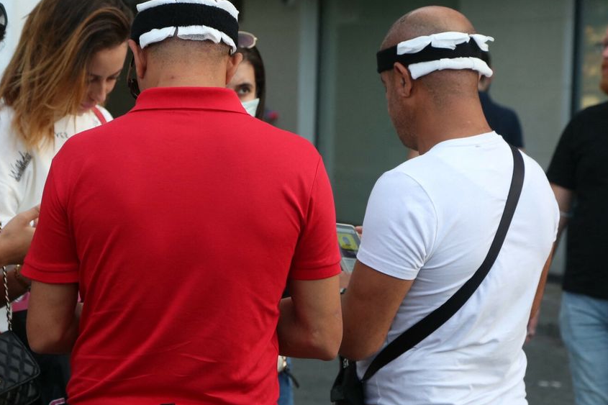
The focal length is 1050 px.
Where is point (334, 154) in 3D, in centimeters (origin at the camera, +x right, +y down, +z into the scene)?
(41, -63, 1388)

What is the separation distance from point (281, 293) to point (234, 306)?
119 mm

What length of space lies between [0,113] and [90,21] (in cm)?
38

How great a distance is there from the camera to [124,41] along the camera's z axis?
10.1 feet

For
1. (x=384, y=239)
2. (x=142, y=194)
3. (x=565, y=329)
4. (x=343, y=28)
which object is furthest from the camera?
(x=343, y=28)

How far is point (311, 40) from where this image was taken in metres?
14.0

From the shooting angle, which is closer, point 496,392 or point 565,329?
point 496,392

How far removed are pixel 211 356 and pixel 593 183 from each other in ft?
8.61

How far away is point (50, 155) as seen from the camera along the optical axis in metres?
3.01

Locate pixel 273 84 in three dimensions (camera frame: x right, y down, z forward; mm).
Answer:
(-428, -1630, 14560)

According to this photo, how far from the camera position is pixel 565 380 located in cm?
715

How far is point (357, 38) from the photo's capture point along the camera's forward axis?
13369 millimetres

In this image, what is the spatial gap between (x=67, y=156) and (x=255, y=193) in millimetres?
375

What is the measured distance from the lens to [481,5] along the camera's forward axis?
11.4m

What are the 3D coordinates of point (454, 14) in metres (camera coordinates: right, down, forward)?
(0.36, -0.45, 2.55)

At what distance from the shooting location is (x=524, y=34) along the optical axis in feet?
35.9

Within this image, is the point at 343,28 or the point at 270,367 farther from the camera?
the point at 343,28

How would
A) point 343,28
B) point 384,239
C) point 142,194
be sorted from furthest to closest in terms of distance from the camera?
point 343,28, point 384,239, point 142,194

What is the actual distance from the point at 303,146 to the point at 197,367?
0.48 m

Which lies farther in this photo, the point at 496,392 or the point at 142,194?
the point at 496,392

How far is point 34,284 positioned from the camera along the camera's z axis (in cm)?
210

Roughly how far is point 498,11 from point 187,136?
967 centimetres

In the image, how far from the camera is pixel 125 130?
2.03m
